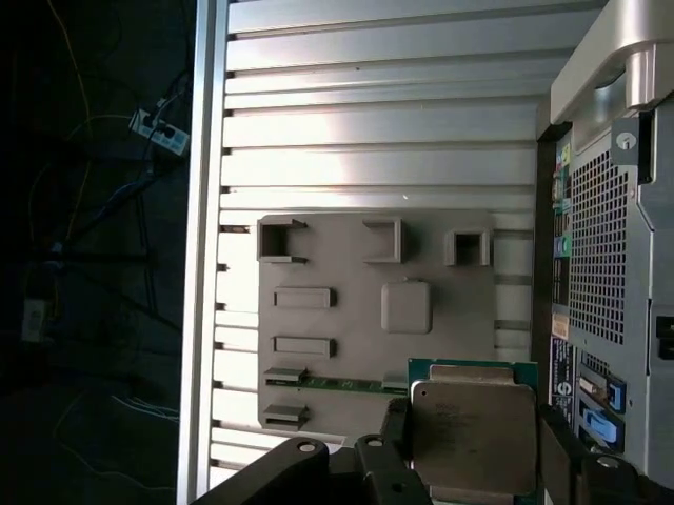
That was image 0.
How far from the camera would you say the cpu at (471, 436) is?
Roughly 14.2 centimeters
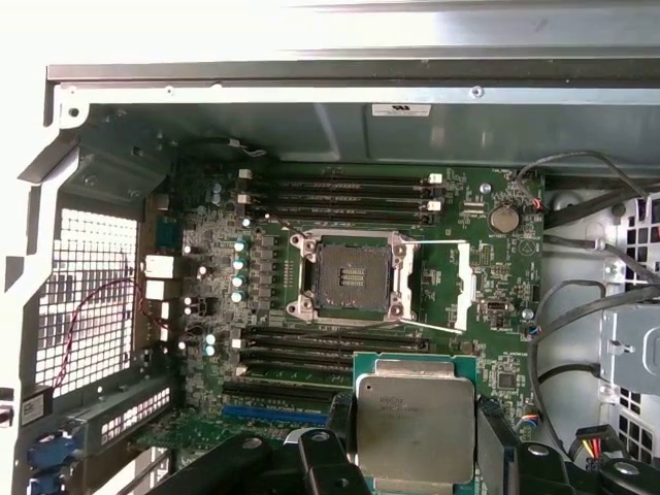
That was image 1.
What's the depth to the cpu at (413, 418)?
Roughly 14.6 centimeters
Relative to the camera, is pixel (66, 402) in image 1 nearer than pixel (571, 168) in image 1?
Yes
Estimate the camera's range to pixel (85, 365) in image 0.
Roughly 140.1 centimeters
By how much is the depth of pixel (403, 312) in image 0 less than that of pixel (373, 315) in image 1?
8.8 centimeters
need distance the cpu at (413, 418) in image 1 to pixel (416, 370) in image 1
Roughly 1.8 centimeters
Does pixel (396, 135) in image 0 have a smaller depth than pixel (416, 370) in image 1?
No
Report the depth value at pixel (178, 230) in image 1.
Roughly 33.7 centimeters
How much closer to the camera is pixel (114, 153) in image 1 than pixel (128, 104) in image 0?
112.2 centimeters
